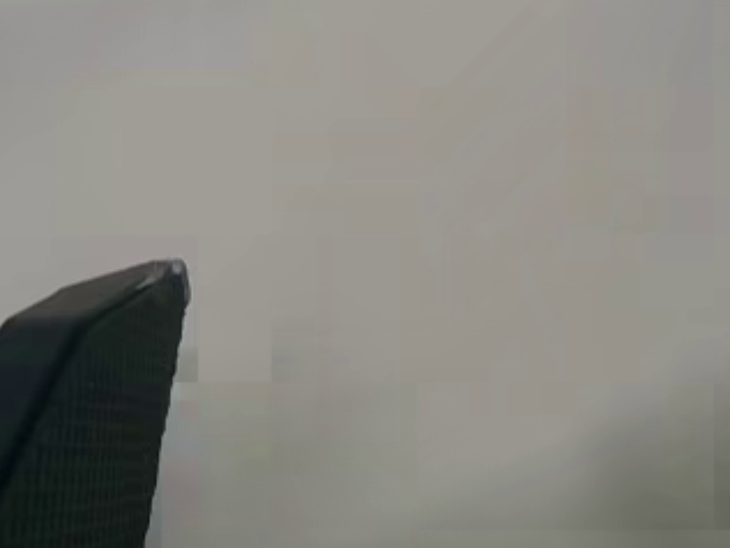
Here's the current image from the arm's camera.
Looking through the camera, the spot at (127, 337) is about 0.09m away.
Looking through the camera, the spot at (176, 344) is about 0.09m away.
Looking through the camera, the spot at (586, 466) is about 0.11m away.
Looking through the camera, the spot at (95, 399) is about 0.08m away.
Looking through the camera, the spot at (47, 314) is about 0.08m away.
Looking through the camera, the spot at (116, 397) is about 0.08m away.
